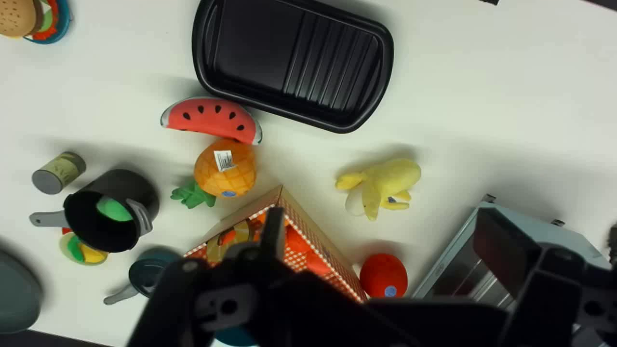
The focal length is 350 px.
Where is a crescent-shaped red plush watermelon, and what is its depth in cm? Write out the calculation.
Pixel: (210, 116)
Edge pixels: (167, 108), (260, 126)
Span in the image = √((260 - 167)² + (126 - 108)²) = 95 px
Real span ≈ 12.4 cm
Depth = focal length × real span / span in the image = 350 × 12.4 / 95 = 45.7 cm
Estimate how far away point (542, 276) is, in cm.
9.7
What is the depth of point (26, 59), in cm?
49.7
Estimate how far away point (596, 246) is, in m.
0.611
